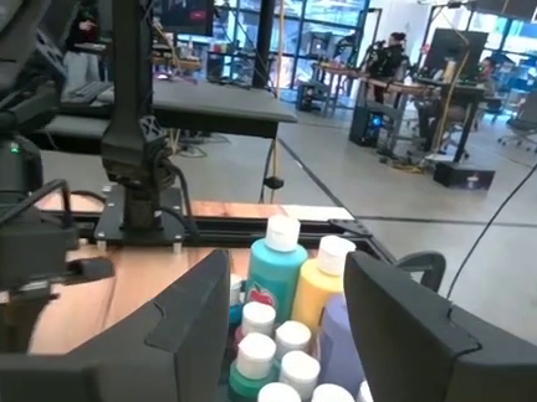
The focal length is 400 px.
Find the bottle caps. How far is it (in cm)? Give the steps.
Location: (285, 371)
Edge pixels: (281, 362), (316, 383)
Apparent size = sqrt((316 - 281)^2 + (383 - 362)^2) = 41 px
Physical size ≈ 2.7 cm
Depth = focal length * physical size / apparent size = 400 * 2.7 / 41 = 26.3 cm
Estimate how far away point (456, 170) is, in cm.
404.3
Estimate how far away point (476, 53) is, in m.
3.825
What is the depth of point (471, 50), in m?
3.815
